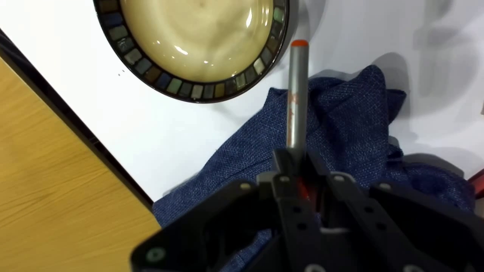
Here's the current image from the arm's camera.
width of the pen at pixel <298, 95> in scene - 1 centimeter
the pen at pixel <298, 95> maximum length - 7 centimeters
the pen at pixel <298, 95> camera depth - 15 centimeters
